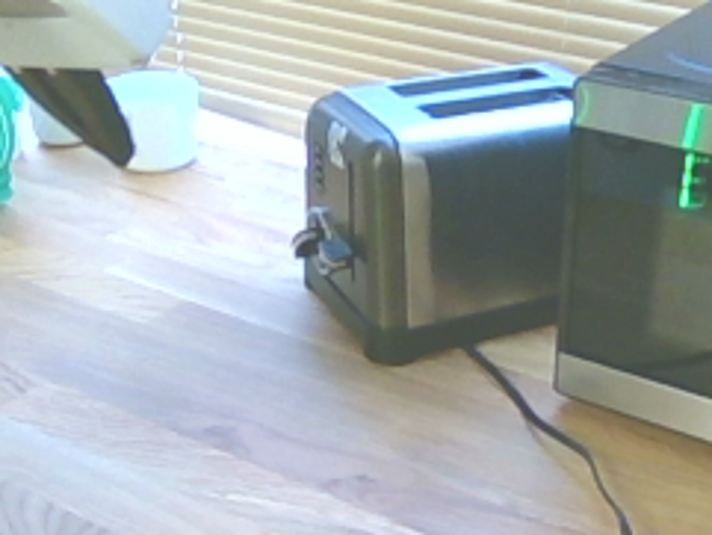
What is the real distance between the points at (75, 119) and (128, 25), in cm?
12.9
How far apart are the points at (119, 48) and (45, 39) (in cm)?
4.9
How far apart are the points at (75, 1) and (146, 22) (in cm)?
4.1
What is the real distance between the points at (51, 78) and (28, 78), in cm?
1.9
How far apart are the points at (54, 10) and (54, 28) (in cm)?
1.5
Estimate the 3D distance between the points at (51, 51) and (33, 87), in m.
0.063
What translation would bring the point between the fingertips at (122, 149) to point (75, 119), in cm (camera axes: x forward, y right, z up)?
-3.7, -1.8, 1.2
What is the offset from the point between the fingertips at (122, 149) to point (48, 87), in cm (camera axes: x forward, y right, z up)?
-6.1, -2.6, 2.6
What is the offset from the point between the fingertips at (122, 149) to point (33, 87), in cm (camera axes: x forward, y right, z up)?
-5.5, -3.6, 2.7
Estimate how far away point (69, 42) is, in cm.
61.3
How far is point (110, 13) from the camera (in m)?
0.579
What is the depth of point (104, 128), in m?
0.704
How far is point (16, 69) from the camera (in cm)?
67.1
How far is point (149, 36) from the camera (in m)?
0.603
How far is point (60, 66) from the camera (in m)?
0.652
